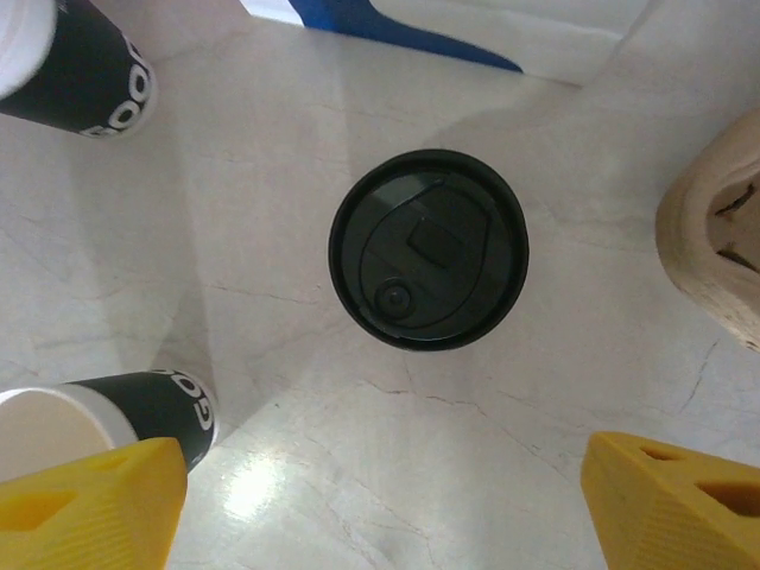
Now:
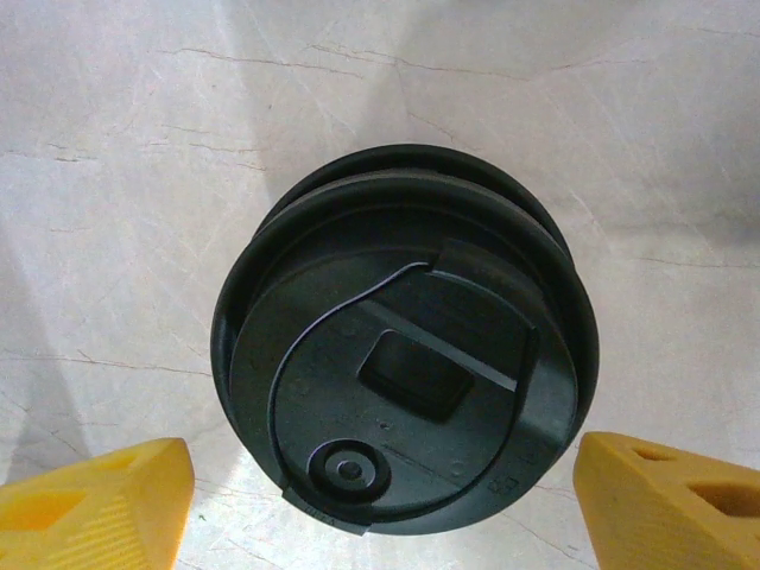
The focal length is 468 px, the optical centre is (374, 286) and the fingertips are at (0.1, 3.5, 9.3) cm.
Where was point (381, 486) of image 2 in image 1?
[411, 309]
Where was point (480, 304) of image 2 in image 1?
[466, 205]
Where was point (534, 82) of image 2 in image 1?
[517, 133]
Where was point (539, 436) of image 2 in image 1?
[493, 278]
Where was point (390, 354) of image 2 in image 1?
[422, 232]
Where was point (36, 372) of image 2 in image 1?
[185, 292]
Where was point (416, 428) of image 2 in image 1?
[431, 271]
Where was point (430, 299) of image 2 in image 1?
[443, 202]
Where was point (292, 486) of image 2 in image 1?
[366, 306]
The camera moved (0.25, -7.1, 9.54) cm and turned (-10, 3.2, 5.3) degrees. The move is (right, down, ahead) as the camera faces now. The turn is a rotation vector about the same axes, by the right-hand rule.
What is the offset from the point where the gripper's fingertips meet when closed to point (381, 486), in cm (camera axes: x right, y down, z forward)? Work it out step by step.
Same point in image 1: (411, 309)
Lens distortion: small
Without the rotation = (411, 309) rotated by (10, -3.2, -5.3) degrees = (383, 225)
Disparity in y = 225 - 486 = -261 px
Pixels from centre = 225 - 286 = -61 px
Depth = (focal length × move down - pixels from centre × move ahead) / disparity = (468 × (-7.1) - (-61) × 9.54) / (-261) = (-3322.8 - (-581.94)) / (-261) = -2740.86 / (-261) = 10.5 cm
Right of the camera = (x - centre x) × depth / focal length = (381 - 374) × 10.5 / 468 = 0.2 cm
Down from the camera = (y - centre y) × depth / focal length = (486 - 286) × 10.5 / 468 = 4.5 cm
Offset = (right, down, depth) - fingertips = (0.2, 4.5, 10.5) - (0.1, 3.5, 9.3) = (0.1, 1.0, 1.2) cm
Between the fingers? maybe
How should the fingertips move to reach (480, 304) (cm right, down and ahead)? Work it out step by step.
Same point in image 1: (466, 205)
Lens distortion: small
Without the rotation = (466, 205) rotated by (10, -3.2, -5.3) degrees = (431, 111)
Disparity in y = 111 - 304 = -193 px
Pixels from centre = 111 - 286 = -175 px
Depth = (focal length × move down - pixels from centre × move ahead) / disparity = (468 × (-7.1) - (-175) × 9.54) / (-193) = (-3322.8 - (-1669.5)) / (-193) = -1653.3 / (-193) = 8.6 cm
Right of the camera = (x - centre x) × depth / focal length = (480 - 374) × 8.6 / 468 = 1.9 cm
Down from the camera = (y - centre y) × depth / focal length = (304 - 286) × 8.6 / 468 = 0.3 cm
Offset = (right, down, depth) - fingertips = (1.9, 0.3, 8.6) - (0.1, 3.5, 9.3) = (1.8, -3.2, -0.7) cm
Between the fingers? no
